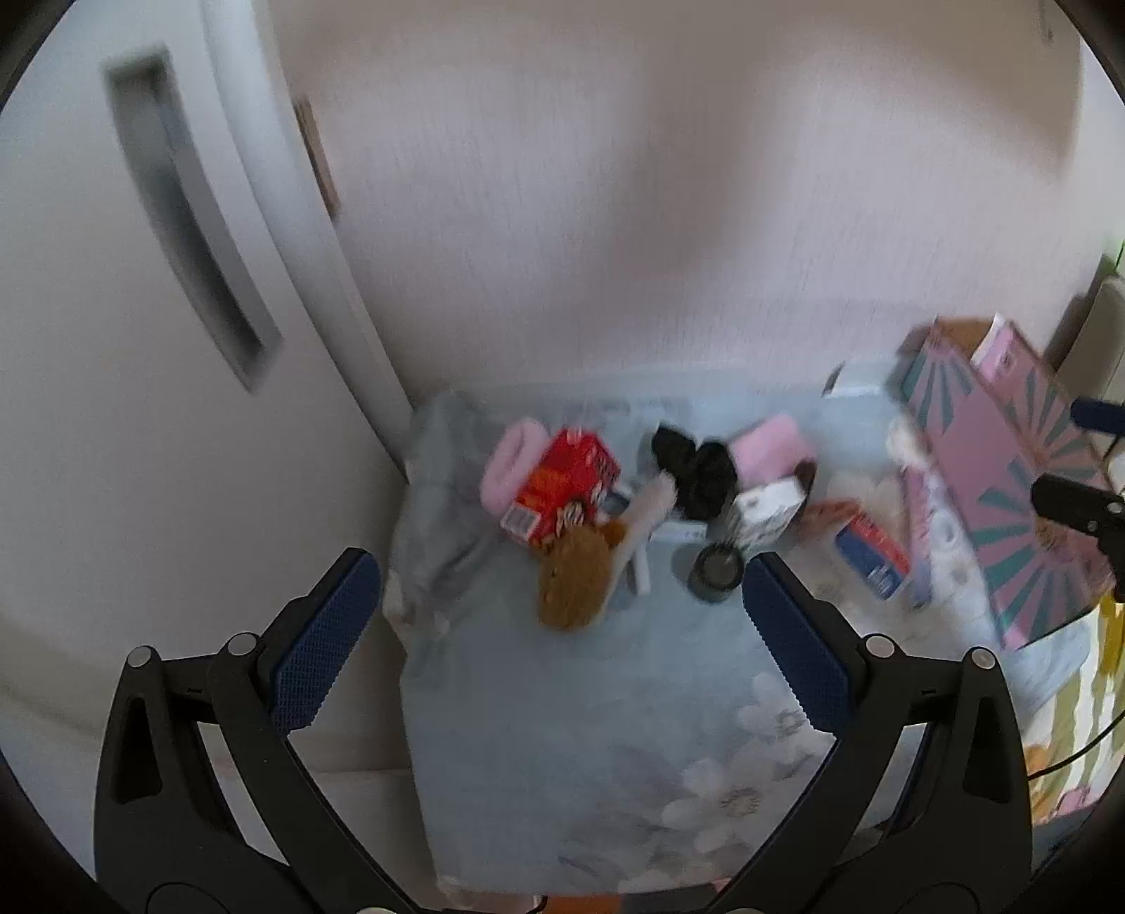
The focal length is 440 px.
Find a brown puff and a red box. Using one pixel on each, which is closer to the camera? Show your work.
Brown puff: at (574, 588), depth ≈ 26.8 cm
Red box: at (563, 486), depth ≈ 29.9 cm
Comparison: 26.8 < 29.9
Closer: brown puff
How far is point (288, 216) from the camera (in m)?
0.205
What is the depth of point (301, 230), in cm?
21.8
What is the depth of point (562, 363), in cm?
32.5
